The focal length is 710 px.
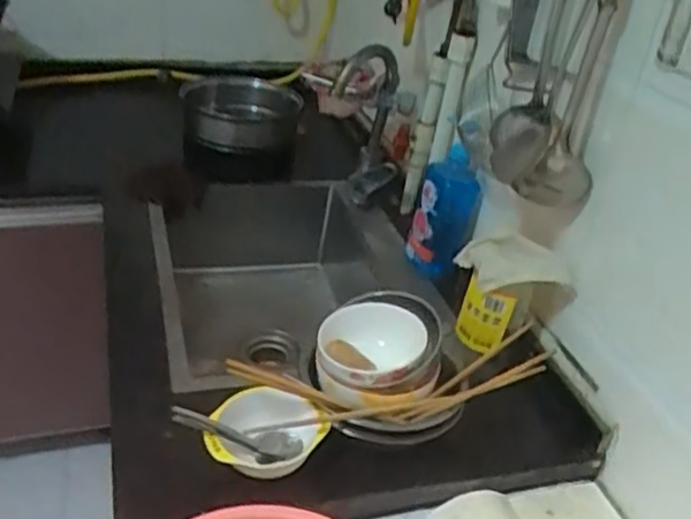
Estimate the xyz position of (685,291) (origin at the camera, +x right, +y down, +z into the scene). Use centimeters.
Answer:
(40.7, 3.8, 85.0)

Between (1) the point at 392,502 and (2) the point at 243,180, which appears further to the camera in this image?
(2) the point at 243,180

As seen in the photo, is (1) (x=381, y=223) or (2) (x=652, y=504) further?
(1) (x=381, y=223)

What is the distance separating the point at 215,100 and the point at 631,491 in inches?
45.08

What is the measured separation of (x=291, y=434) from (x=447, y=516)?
0.679 ft

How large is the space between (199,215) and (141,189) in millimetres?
166

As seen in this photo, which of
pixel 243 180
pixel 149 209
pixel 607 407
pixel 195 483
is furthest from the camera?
pixel 243 180

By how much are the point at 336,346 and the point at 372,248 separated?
0.530 meters

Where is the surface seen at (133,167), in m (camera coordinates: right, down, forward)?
(-0.434, -0.187, 1.452)

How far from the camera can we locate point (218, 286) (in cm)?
146.5

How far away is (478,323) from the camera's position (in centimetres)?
95.6

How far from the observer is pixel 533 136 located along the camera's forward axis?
32.97 inches

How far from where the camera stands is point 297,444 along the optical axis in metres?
0.822

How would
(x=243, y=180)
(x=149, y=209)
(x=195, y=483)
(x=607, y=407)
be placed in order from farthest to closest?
(x=243, y=180) → (x=149, y=209) → (x=607, y=407) → (x=195, y=483)

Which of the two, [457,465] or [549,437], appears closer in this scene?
[457,465]

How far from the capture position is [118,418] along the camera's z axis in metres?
0.848

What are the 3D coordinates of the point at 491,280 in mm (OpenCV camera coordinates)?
(195, 28, 950)

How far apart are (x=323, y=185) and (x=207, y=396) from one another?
2.203ft

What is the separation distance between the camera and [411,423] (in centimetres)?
82.4

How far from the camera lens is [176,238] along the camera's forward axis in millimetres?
1482

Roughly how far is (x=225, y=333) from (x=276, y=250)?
223mm

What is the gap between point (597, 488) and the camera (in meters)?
0.900

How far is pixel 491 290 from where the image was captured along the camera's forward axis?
3.108ft
